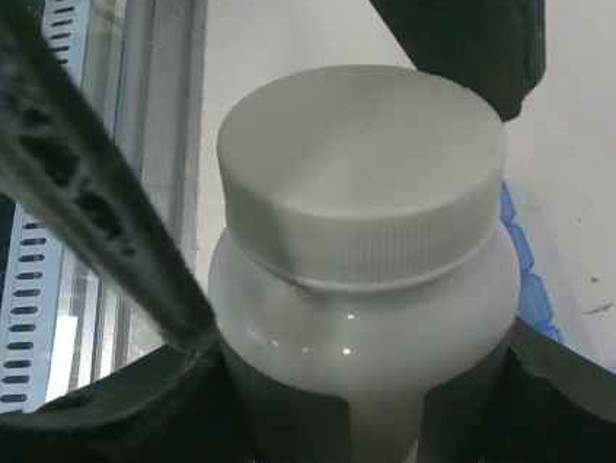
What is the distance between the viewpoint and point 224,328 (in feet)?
0.30

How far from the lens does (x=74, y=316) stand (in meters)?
0.36

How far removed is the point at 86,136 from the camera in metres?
0.05

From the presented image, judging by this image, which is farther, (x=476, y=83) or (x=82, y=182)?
(x=476, y=83)

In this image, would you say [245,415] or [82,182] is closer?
[82,182]

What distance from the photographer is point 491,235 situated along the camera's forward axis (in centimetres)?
7.7

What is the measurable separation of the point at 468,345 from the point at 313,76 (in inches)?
1.87

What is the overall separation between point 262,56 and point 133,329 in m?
0.19

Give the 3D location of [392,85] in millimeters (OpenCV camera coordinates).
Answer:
(13, -23, 87)

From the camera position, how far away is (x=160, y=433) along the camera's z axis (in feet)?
0.24

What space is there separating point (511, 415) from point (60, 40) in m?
0.43

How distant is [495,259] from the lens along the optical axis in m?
0.08

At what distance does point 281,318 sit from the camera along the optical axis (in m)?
0.08

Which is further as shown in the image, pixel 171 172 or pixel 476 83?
pixel 171 172

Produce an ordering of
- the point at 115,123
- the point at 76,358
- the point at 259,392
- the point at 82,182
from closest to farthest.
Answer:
the point at 82,182 → the point at 259,392 → the point at 76,358 → the point at 115,123

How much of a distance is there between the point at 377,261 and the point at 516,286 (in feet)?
0.10

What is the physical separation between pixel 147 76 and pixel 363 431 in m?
0.36

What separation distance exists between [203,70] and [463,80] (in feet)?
1.08

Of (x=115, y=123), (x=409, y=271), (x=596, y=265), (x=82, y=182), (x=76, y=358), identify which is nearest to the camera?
(x=82, y=182)

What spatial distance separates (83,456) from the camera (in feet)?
0.20

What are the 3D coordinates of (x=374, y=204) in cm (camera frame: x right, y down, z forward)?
(0.8, -0.3, 6.6)

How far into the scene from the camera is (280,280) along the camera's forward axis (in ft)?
0.26

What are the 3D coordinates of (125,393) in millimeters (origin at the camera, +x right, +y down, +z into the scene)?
(-26, 24, 86)
